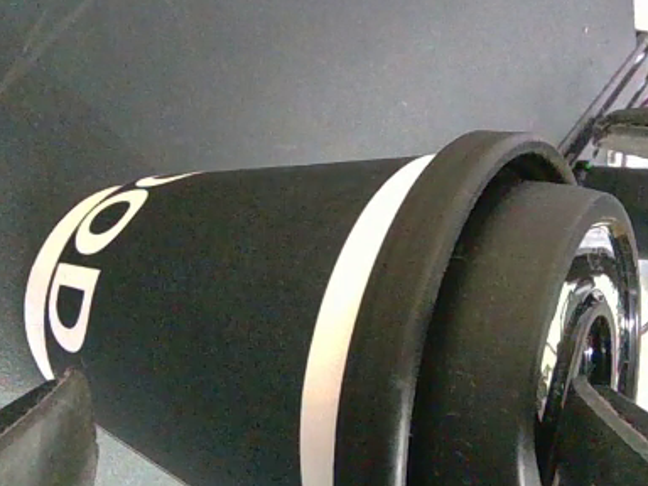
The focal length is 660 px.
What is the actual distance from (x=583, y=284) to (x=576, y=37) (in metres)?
0.433

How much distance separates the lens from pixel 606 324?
4.47 inches

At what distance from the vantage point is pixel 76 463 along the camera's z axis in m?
0.093

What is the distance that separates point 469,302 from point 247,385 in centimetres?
3.5

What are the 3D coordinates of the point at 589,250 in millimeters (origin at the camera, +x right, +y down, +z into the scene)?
(41, 1, 102)

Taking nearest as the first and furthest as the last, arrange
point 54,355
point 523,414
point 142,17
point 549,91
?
point 523,414, point 54,355, point 142,17, point 549,91

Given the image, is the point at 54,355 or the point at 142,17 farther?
the point at 142,17

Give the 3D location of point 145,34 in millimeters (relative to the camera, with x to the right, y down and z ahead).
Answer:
(-49, -57, 178)

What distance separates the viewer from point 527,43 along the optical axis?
402mm

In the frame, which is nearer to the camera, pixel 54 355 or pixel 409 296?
pixel 409 296

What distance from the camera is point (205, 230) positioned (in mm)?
118

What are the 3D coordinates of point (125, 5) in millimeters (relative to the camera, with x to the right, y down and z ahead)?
(-53, -63, 172)

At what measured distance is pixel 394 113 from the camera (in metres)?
0.285

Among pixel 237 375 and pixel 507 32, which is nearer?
pixel 237 375

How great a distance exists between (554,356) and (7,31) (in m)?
0.134

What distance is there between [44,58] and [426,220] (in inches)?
4.39

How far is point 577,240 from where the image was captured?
93 mm

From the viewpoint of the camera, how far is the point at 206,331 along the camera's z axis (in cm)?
10.6

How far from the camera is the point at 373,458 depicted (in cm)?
8.4

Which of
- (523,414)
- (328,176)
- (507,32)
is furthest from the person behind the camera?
(507,32)

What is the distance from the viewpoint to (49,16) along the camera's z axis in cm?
15.5

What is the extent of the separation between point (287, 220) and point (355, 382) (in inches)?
1.24

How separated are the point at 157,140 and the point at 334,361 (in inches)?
4.59
